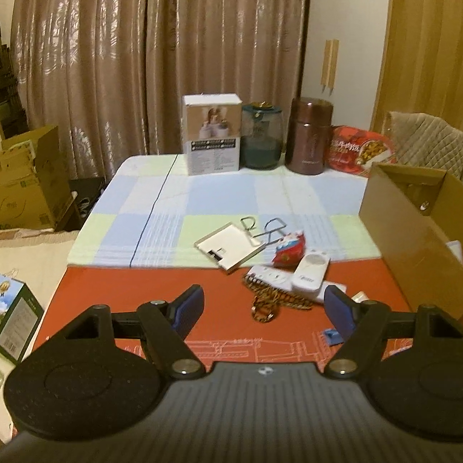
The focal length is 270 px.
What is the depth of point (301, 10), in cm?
111.6
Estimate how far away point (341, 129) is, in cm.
69.4
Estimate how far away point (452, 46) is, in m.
0.607
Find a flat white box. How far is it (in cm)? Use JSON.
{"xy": [229, 247], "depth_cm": 44.7}
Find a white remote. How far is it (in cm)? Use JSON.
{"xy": [310, 270], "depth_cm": 38.2}
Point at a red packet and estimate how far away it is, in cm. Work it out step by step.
Pixel: (290, 247)
Edge pixels: (277, 245), (303, 254)
Apparent span = sqrt((303 - 277)**2 + (254 - 245)**2) = 28 px
Physical span ~ 4.4 cm
Depth = focal length * physical span / apparent span = 270 * 4.4 / 28 = 42.4 cm
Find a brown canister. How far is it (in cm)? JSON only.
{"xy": [310, 136], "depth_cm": 64.1}
